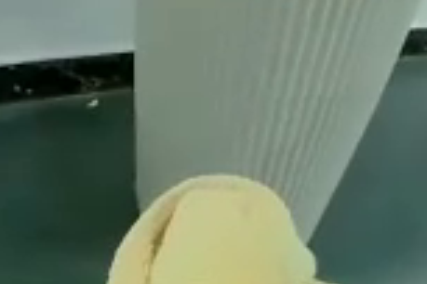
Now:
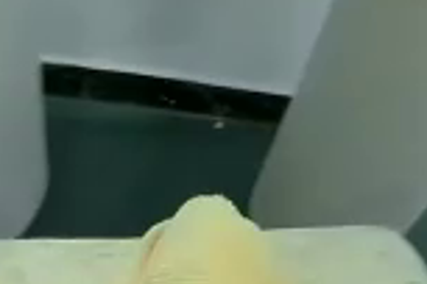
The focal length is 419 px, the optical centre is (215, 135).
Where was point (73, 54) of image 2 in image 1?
out of view
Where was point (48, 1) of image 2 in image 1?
out of view
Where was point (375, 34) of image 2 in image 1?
out of view
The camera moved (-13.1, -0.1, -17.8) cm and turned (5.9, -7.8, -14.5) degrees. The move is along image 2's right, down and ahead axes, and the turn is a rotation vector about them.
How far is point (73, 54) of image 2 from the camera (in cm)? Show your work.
Match in image 1: out of view, so can't triangulate
Estimated depth ≈ 90.6 cm
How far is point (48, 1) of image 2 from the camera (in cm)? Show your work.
Match in image 1: out of view, so can't triangulate
Estimated depth ≈ 82.0 cm
